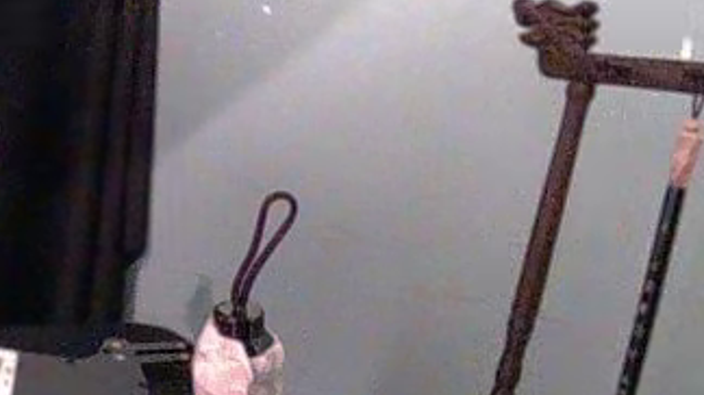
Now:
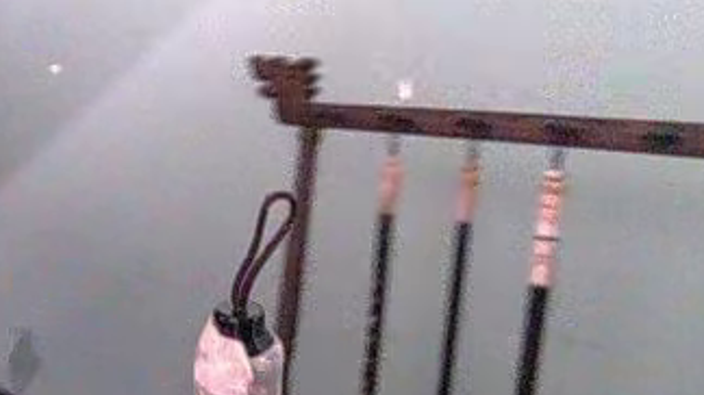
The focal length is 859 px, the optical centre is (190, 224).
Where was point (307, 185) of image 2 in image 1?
[574, 148]
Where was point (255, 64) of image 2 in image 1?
[518, 6]
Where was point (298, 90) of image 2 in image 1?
[573, 38]
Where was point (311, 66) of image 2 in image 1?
[593, 11]
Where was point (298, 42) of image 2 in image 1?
out of view
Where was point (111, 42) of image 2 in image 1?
out of view
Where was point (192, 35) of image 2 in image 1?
out of view
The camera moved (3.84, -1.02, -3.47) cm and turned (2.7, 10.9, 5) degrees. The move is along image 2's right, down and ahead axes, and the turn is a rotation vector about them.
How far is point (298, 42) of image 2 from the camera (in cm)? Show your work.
Same point in image 1: out of view, so can't triangulate
Depth by eye ≈ 64.1 cm
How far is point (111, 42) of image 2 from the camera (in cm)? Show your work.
Same point in image 1: out of view, so can't triangulate
Depth by eye ≈ 81.9 cm
